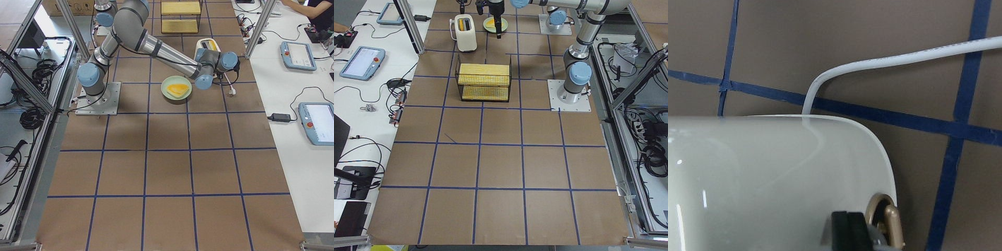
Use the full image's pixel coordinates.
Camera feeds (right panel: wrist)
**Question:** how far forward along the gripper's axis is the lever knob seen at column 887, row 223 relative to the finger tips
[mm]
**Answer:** about 32 mm

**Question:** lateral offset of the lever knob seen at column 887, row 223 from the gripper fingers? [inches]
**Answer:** 1.0 in to the right

